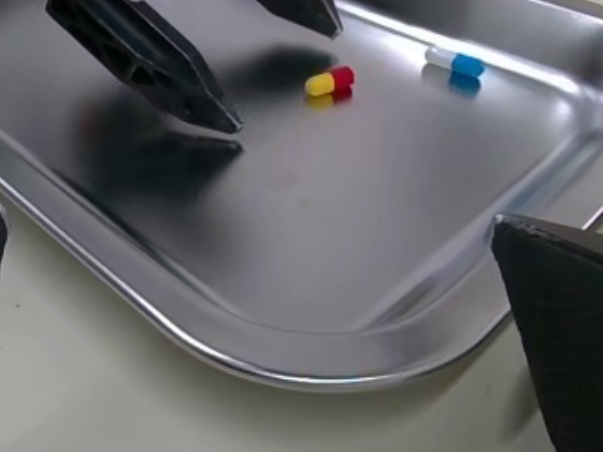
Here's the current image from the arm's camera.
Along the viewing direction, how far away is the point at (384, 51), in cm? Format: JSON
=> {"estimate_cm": 29}
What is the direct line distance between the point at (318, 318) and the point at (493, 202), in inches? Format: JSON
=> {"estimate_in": 3}
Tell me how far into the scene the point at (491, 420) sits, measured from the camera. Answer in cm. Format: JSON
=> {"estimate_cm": 16}
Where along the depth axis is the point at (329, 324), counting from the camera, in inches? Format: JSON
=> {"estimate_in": 7}
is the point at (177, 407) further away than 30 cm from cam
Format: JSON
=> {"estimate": false}
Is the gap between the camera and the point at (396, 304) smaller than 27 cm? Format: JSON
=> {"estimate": true}
